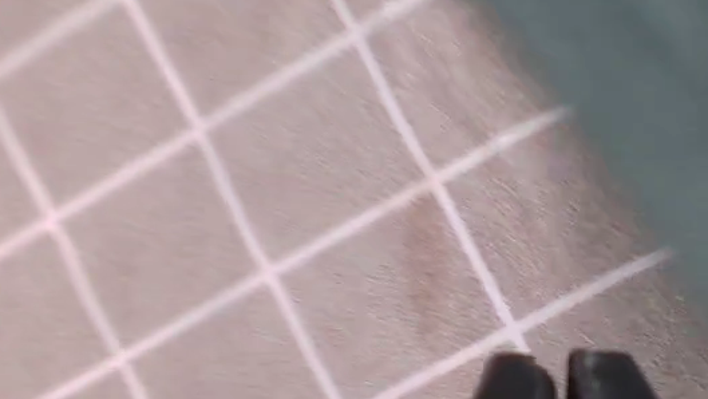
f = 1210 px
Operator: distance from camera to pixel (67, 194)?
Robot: 0.324 meters
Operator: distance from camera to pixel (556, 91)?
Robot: 0.271 meters
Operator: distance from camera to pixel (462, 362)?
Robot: 0.287 meters
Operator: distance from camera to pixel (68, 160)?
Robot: 0.323 meters
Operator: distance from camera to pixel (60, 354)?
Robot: 0.329 meters
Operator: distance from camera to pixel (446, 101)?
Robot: 0.282 meters
